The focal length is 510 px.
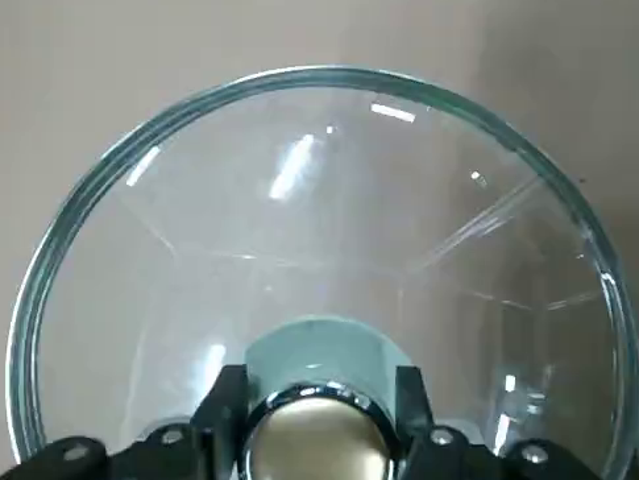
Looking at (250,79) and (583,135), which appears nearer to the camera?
(250,79)

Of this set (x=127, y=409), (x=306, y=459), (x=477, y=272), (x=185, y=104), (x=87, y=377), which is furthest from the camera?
(x=477, y=272)

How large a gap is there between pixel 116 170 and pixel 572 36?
0.350 m

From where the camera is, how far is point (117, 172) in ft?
0.647

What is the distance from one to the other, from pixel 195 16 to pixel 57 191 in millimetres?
198

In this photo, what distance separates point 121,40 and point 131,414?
31.6 centimetres

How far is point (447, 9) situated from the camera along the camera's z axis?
1.268ft

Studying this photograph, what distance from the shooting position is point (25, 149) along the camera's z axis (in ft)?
1.522

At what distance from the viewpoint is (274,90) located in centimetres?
20.3

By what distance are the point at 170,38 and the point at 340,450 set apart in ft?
1.278

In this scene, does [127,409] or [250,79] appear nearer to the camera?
[250,79]

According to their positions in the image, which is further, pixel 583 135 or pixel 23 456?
pixel 583 135

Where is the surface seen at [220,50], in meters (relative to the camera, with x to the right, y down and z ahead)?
(-0.081, -0.156, 0.420)

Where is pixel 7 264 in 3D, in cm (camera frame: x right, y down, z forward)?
(-28.8, 2.2, 48.8)

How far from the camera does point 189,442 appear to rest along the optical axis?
0.353ft

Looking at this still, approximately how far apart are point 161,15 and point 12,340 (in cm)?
31.8

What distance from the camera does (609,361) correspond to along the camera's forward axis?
190mm

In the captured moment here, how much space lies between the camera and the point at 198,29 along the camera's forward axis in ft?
1.377

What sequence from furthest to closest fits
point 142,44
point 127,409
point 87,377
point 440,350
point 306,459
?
point 142,44 > point 440,350 > point 127,409 > point 87,377 > point 306,459

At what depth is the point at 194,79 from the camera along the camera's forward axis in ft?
1.404

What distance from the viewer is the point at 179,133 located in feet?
0.705

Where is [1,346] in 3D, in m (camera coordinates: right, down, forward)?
(-0.302, 0.101, 0.505)

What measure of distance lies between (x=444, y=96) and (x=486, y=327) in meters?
0.222
